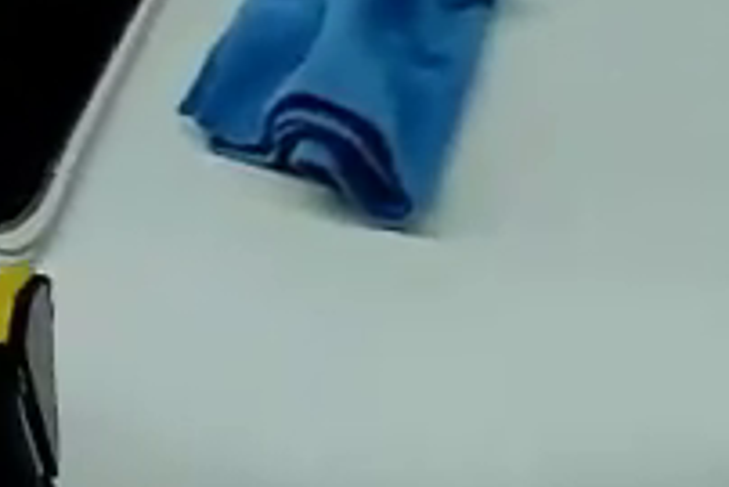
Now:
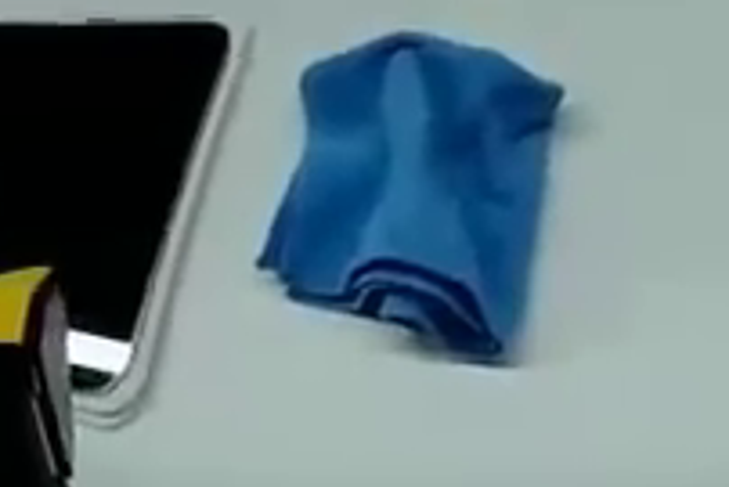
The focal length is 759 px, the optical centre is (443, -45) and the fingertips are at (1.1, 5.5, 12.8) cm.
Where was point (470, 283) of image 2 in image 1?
[384, 129]
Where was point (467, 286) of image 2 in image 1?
[380, 132]
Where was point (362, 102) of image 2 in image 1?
out of view
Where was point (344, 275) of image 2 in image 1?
[262, 120]
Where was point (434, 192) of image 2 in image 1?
[364, 48]
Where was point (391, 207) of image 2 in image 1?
[318, 58]
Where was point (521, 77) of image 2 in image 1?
out of view
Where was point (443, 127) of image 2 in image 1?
out of view
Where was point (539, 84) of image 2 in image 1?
out of view
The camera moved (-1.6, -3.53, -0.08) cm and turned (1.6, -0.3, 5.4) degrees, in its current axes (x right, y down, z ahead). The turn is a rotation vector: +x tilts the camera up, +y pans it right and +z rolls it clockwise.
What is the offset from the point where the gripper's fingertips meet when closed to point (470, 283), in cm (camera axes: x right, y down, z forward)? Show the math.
Match in image 1: (384, 129)
Lens distortion: too large to triangulate
Estimated depth: about 18.2 cm
Right of the camera: about 0.7 cm
Down from the camera: about 8.4 cm
From the fingertips = (right, down, depth) - fingertips = (0.7, 8.4, 18.2) - (1.1, 5.5, 12.8) = (-0.4, 2.9, 5.4) cm
Would closing now pinch that exact spot? no
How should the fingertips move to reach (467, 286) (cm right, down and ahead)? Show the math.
Match in image 1: (380, 132)
Lens distortion: too large to triangulate
Estimated depth: about 18.1 cm
Right of the camera: about 0.6 cm
Down from the camera: about 8.5 cm
From the fingertips = (right, down, depth) - fingertips = (0.6, 8.5, 18.1) - (1.1, 5.5, 12.8) = (-0.5, 3.0, 5.3) cm
Would closing now pinch that exact spot? no
